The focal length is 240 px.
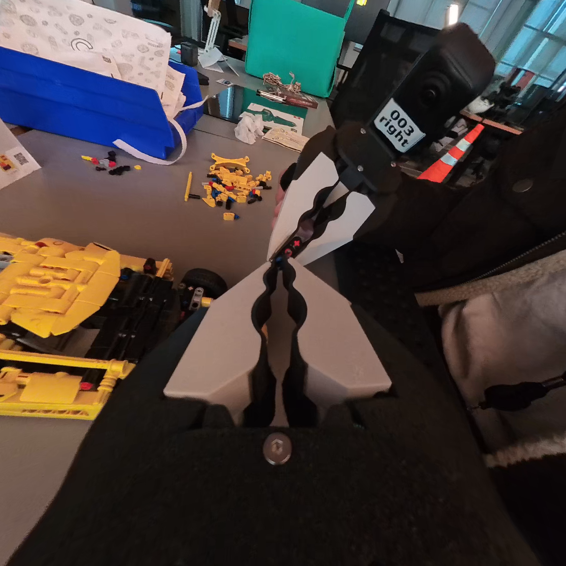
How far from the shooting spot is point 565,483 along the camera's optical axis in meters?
0.166

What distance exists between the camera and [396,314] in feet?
0.894

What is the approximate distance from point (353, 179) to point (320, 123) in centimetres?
82.2

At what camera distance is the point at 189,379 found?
6.7 centimetres

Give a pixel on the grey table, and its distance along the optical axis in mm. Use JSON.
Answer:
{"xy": [153, 214], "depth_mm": 318}

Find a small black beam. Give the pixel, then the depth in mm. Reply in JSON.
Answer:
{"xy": [292, 246], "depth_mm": 157}

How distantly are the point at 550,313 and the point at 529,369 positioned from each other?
5.8cm

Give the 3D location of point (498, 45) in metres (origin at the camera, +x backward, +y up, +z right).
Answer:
(-4.940, 4.933, 4.486)

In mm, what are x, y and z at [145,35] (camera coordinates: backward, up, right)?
(-424, 441, -245)

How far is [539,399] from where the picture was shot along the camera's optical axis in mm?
214

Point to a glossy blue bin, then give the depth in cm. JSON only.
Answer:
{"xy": [85, 104], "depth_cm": 34.9}

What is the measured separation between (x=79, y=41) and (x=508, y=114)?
420.1 centimetres

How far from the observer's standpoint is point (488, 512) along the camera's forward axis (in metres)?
0.044

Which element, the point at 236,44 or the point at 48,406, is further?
the point at 236,44

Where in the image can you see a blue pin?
(279, 260)

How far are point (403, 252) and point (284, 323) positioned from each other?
0.805ft

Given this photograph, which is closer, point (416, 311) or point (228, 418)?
point (228, 418)

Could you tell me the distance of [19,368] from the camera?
138 mm

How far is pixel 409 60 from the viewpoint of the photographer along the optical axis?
938 mm

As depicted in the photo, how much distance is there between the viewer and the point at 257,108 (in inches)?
30.14

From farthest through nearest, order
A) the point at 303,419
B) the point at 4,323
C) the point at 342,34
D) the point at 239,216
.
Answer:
the point at 342,34 → the point at 239,216 → the point at 303,419 → the point at 4,323
